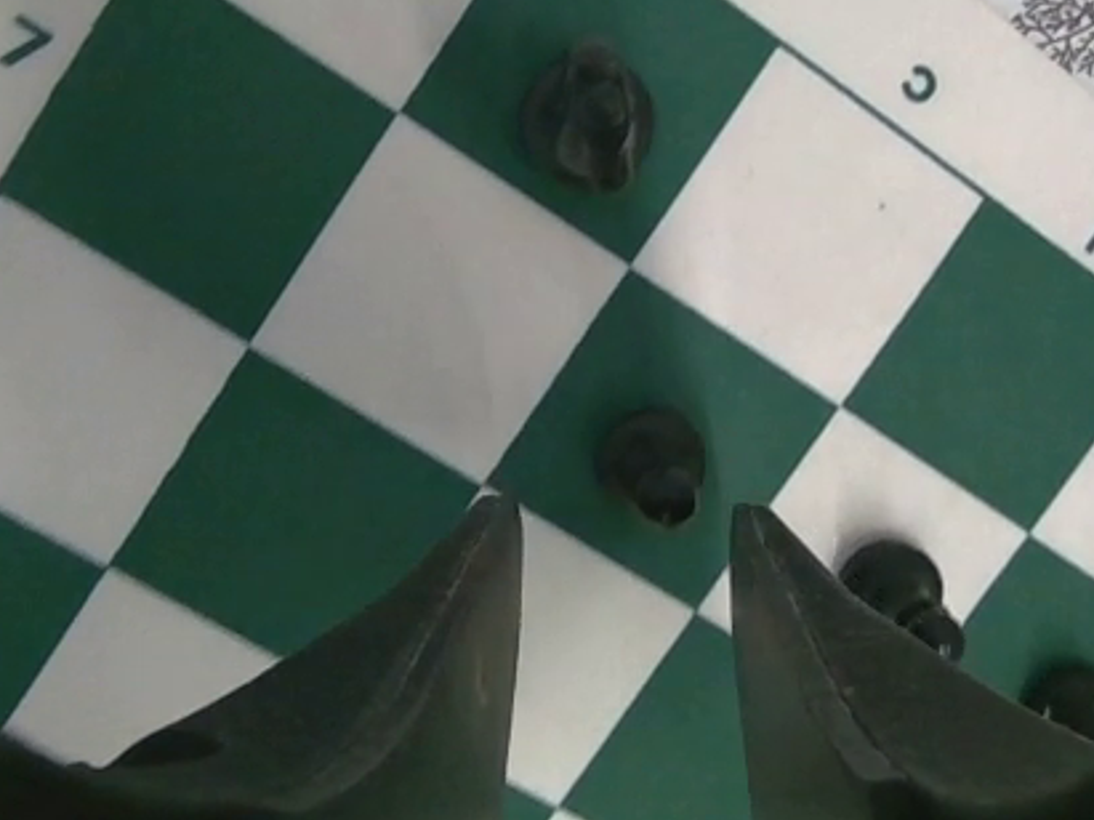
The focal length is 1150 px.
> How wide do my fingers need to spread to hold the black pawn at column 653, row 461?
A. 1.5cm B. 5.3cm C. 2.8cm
A
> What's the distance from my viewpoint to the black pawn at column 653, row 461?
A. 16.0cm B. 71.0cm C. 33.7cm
A
